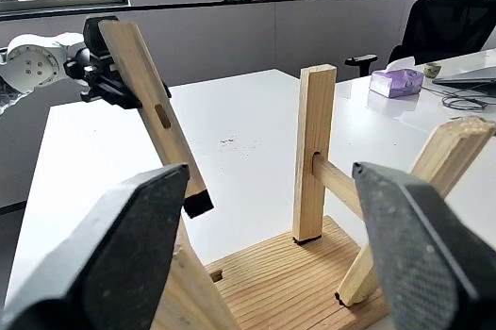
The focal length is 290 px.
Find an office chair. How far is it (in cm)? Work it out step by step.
Position in the image: (453, 10)
Edges: (417, 1), (484, 44)
Size in the image = √((484 - 417)² + (44 - 1)²) = 80 px
Physical size ≈ 43.2 cm
Distance = focal length × physical size / size in the image = 290 × 43.2 / 80 = 156.6 cm
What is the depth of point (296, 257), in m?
0.342
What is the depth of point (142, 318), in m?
0.073
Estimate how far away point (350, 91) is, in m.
0.871
